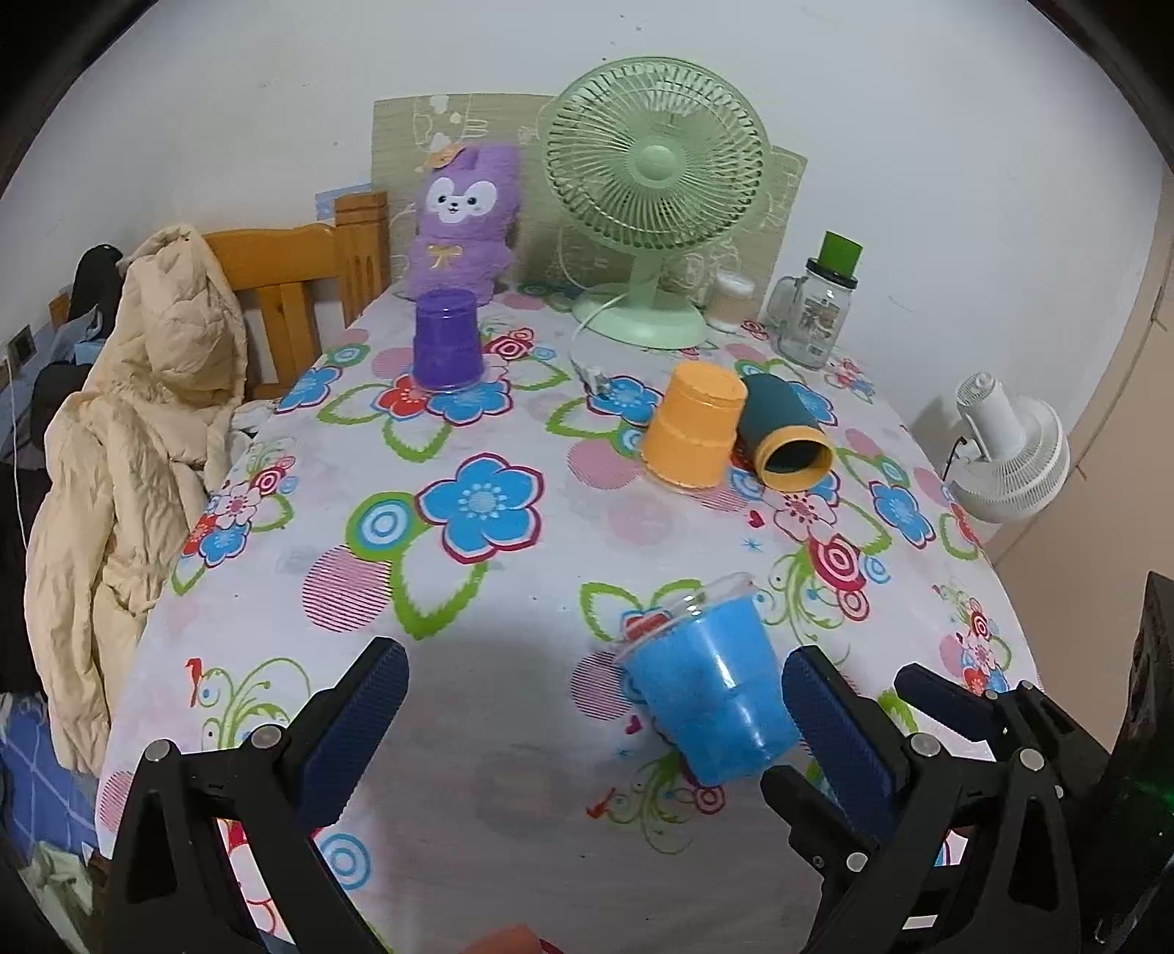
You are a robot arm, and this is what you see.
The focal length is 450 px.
Does moving the purple cup at 446,346 rightward, as the camera sees it, eat into the gap between it and the green fan?
yes
Suppose a tracker confused the two and placed the green fan at the purple cup at 446,346's location. In the image, is its error toward the right or left?
left
